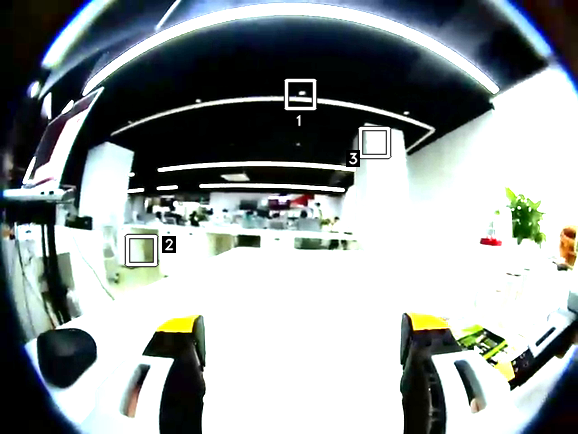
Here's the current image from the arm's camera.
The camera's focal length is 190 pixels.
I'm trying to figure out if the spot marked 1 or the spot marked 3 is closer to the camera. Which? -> spot marked 1
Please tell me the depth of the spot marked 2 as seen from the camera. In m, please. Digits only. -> 2.38
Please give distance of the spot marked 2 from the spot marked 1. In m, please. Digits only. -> 3.41
